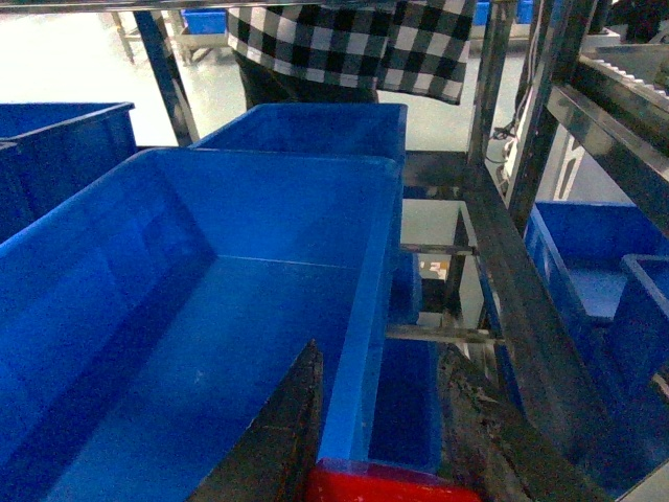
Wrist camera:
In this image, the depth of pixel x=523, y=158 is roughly 86.4 cm.
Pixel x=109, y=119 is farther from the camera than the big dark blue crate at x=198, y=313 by 39.7 cm.
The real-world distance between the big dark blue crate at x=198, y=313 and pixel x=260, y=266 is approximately 11.1 cm.
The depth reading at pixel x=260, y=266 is 59.4 cm.
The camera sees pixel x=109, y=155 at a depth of 93.6 cm.
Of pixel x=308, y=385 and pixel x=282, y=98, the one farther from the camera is pixel x=282, y=98.
